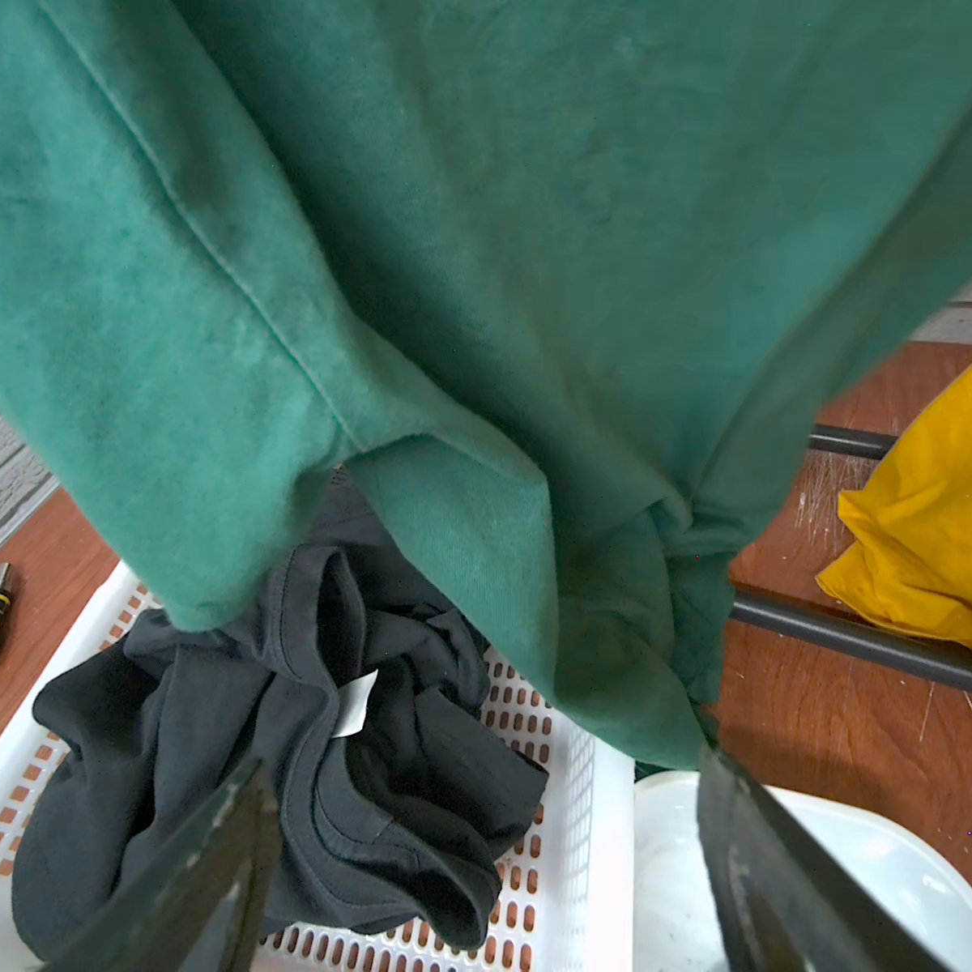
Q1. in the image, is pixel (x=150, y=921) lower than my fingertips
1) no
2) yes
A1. 2

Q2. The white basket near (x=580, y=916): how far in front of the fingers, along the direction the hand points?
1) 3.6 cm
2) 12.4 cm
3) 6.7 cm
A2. 3

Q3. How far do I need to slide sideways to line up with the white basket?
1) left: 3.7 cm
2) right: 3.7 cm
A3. 2

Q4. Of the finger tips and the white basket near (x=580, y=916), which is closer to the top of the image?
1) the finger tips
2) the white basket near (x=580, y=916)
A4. 1

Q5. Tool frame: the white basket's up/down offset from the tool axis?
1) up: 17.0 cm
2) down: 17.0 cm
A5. 2

